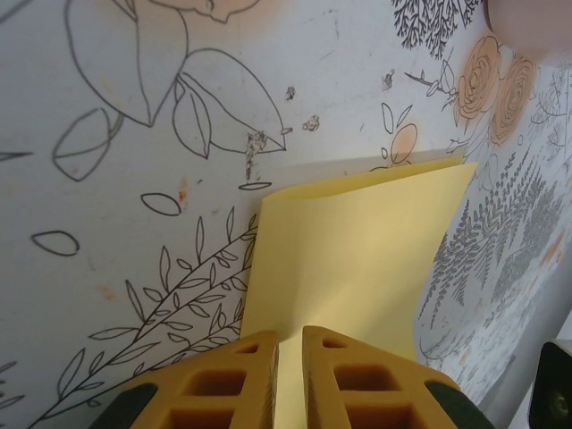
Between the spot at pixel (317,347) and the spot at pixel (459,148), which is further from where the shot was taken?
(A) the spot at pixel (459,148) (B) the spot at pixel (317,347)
(A) the spot at pixel (459,148)
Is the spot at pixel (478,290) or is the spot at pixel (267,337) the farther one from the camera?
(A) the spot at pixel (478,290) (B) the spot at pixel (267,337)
(A) the spot at pixel (478,290)
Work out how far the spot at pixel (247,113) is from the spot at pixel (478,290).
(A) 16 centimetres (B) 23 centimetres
(B) 23 centimetres
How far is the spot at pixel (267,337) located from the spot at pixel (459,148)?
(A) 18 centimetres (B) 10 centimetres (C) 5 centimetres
(B) 10 centimetres
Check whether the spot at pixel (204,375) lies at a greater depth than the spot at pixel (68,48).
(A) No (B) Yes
(B) Yes
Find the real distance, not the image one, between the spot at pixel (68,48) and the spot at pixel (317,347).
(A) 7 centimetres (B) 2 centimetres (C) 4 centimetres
(A) 7 centimetres
